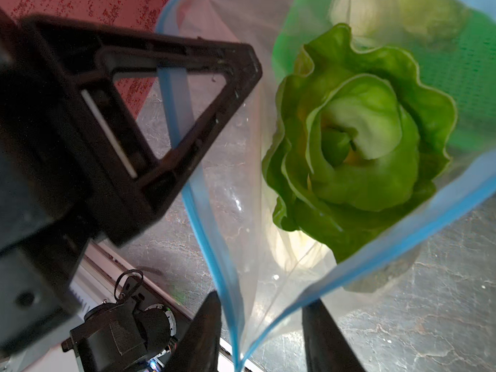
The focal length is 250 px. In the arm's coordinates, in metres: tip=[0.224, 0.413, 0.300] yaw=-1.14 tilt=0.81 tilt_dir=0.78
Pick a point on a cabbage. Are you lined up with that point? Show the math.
Cabbage: pixel (355, 158)
Where the gripper would land if lowered straight down: (327, 262)
Error right in the picture: about 0.042 m
Error up in the picture: about 0.067 m
Picture right, in the arm's axes = (cos(yaw), sin(yaw)) = (cos(-1.14), sin(-1.14)) = (0.418, -0.909)
Picture up, in the arm's axes = (-sin(yaw), cos(yaw)) = (0.909, 0.418)
Move = error right * picture right + error up * picture up = 0.042 * (0.418, -0.909) + 0.067 * (0.909, 0.418) = (0.078, -0.010) m
Target = tip + move = (0.224, 0.413) + (0.078, -0.010) = (0.302, 0.403) m
Distance to move = sqrt(0.078^2 + (-0.010)^2) = 0.079 m
Lined up (within 0.02 m)? 0.079 >= 0.02, so no
